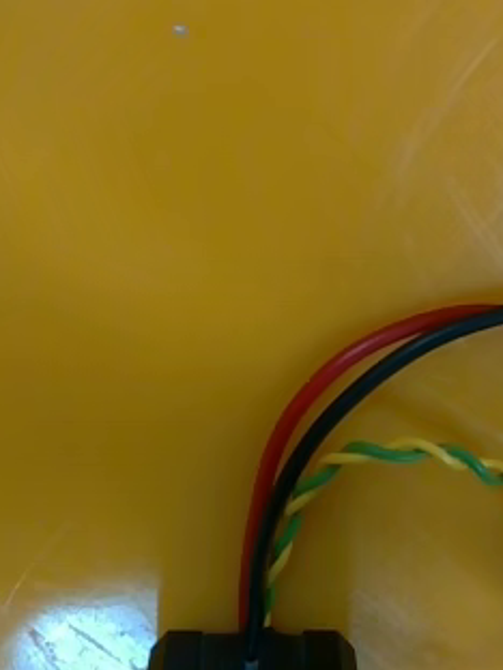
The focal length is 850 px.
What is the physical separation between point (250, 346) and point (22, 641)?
4.6 cm

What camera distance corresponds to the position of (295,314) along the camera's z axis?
9.1cm

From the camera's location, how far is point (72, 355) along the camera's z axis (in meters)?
0.092

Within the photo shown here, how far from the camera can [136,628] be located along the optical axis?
0.105 metres

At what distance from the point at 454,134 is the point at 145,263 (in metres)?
0.034

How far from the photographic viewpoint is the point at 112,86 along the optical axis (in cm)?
8.2

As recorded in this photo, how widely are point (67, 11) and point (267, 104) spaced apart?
21 millimetres

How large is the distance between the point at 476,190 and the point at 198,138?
0.095 ft

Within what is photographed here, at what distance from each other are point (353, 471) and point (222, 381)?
0.73 inches

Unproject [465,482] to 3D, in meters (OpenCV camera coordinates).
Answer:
(0.024, 0.017, 0.099)

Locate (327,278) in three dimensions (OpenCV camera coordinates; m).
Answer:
(0.008, -0.006, 0.089)

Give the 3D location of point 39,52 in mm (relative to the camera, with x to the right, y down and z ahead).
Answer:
(-21, -28, 80)

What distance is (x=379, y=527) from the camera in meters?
0.101

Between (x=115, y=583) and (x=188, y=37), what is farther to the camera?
(x=115, y=583)

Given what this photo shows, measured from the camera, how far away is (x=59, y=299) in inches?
3.54

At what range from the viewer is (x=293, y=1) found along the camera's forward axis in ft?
0.259

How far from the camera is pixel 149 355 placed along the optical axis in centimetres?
9.2

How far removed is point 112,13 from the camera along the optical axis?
0.079 metres

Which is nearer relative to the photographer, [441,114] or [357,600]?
[441,114]
